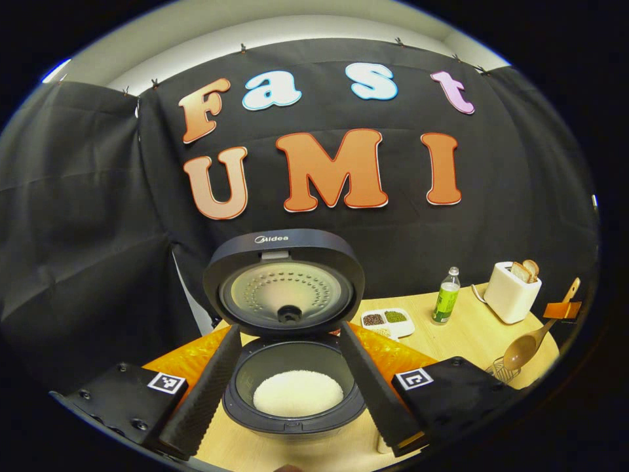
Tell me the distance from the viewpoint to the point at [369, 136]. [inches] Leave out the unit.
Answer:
24.6
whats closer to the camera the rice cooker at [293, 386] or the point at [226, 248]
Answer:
point at [226, 248]
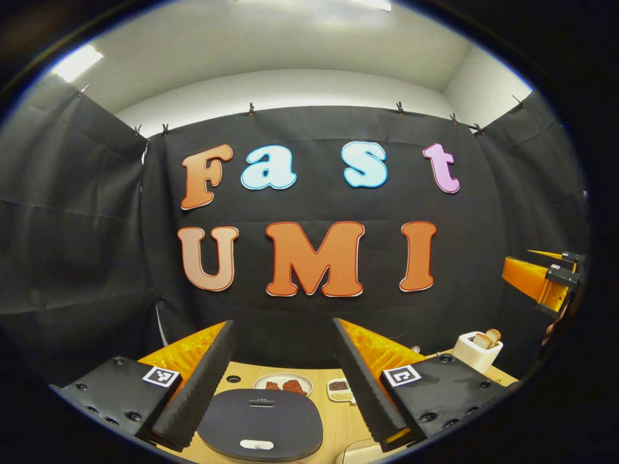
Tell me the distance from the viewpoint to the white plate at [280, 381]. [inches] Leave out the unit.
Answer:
22.3
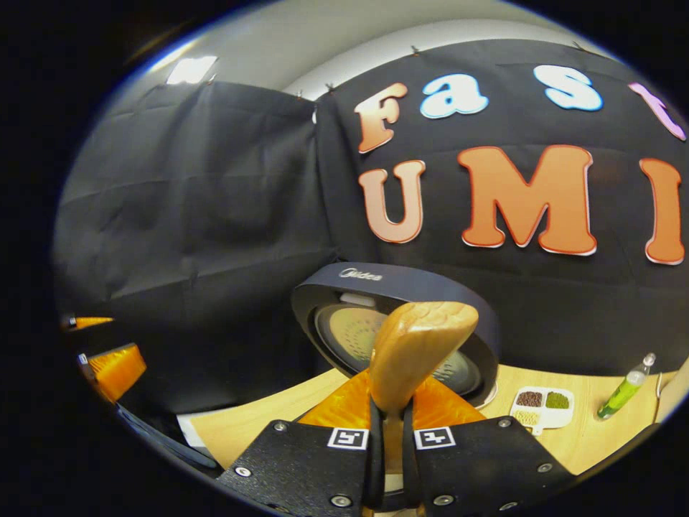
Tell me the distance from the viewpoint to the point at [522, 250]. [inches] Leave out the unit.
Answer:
17.7
